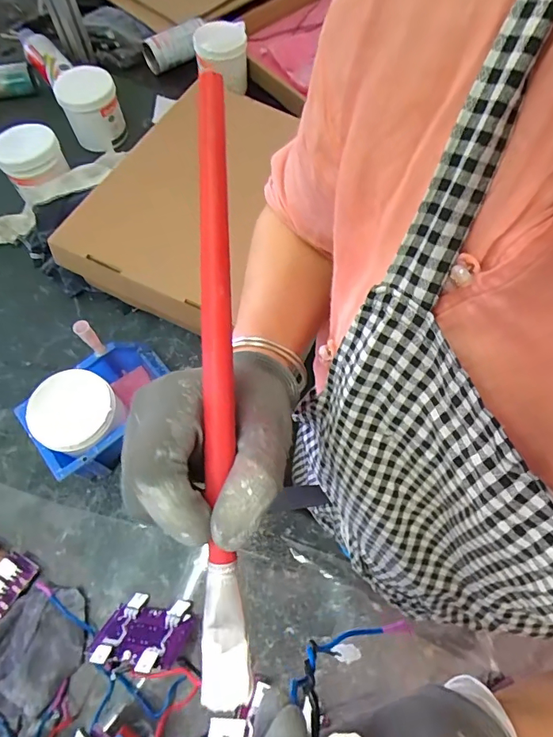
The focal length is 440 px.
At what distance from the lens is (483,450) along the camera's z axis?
0.194m

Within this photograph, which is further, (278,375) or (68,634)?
(68,634)

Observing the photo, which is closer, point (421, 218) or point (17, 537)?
point (421, 218)

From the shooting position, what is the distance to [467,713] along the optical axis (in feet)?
0.707

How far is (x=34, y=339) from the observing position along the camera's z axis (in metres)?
0.663

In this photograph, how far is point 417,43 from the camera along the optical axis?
175 millimetres

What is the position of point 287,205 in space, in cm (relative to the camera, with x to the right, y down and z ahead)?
(0.8, -12.4, 33.7)

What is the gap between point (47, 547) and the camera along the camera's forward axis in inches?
21.62

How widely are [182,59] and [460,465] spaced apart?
3.314ft

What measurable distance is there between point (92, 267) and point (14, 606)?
41.5 centimetres

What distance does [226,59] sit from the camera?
2.631 feet

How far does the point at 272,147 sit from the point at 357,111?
0.851 meters

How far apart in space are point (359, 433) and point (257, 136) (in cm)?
83.7

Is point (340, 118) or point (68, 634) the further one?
point (68, 634)

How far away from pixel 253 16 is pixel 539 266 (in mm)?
1006

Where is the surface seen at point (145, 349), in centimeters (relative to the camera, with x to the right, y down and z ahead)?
(-18.0, -2.6, 61.0)

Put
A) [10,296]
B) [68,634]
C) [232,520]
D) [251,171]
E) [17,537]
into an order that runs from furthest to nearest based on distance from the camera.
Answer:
[251,171]
[10,296]
[17,537]
[68,634]
[232,520]

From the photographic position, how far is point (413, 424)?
0.754 ft

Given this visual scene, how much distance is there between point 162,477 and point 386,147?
171 mm

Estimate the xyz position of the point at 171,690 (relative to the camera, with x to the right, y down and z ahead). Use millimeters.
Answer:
(-115, 353, 487)

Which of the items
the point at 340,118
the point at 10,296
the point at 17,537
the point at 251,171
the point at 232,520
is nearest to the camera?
the point at 232,520

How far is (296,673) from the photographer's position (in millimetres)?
492

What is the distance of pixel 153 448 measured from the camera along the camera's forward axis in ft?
0.575
